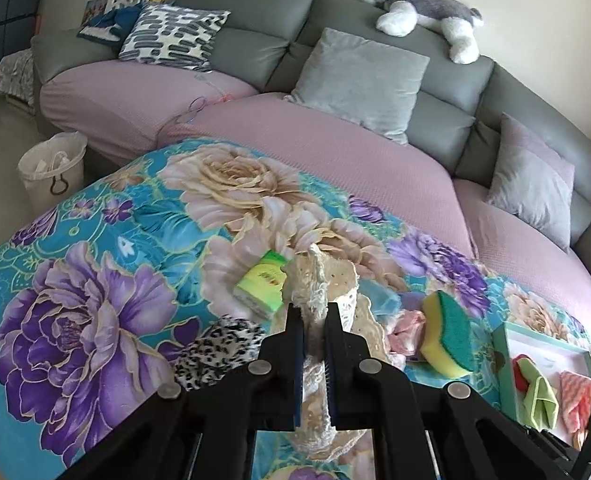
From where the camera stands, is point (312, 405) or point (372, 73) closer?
Point (312, 405)
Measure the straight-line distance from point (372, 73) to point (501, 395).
36.3in
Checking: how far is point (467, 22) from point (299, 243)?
44.8in
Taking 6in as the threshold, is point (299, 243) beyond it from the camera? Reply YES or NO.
YES
